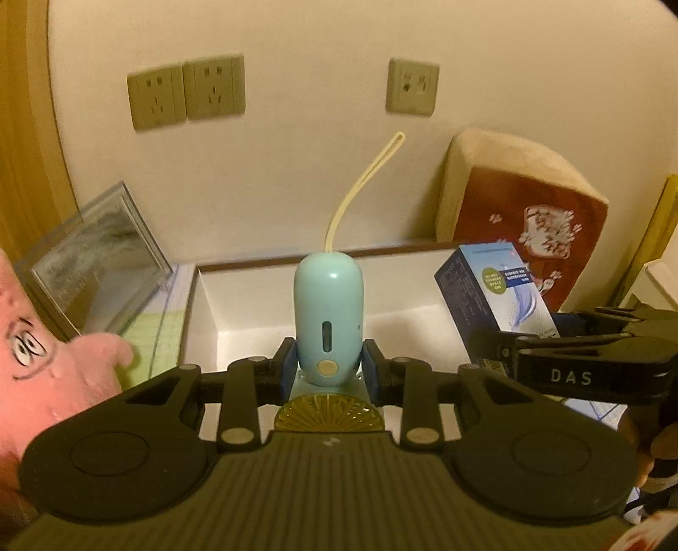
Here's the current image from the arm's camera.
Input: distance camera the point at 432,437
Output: 5.9 cm
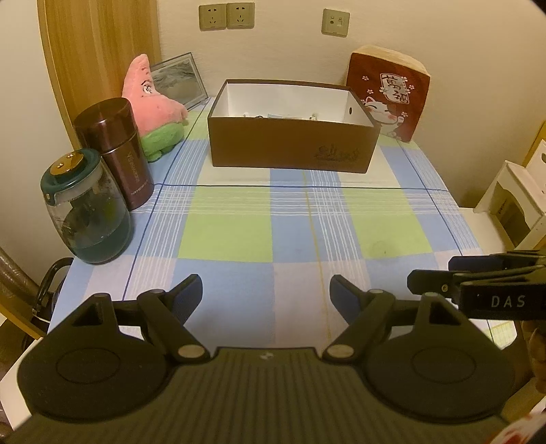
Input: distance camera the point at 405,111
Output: 58.5 cm
